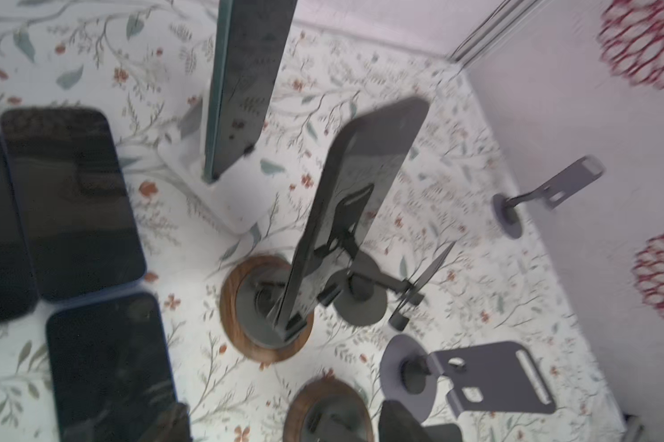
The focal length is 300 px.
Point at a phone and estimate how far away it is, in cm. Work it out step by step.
Position in the image: (75, 210)
Edge pixels: (50, 108), (95, 291)
Span in the image = √((95 - 50)² + (291 - 108)²) = 188 px
Physical span ≈ 14.7 cm
Distance = focal length · physical span / span in the image = 300 · 14.7 / 188 = 23.5 cm
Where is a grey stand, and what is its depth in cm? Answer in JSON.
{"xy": [583, 173], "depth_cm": 45.5}
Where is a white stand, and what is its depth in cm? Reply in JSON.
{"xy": [238, 200], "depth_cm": 29.4}
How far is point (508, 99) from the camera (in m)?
0.63
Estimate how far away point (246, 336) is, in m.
0.26
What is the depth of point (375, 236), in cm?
37.6
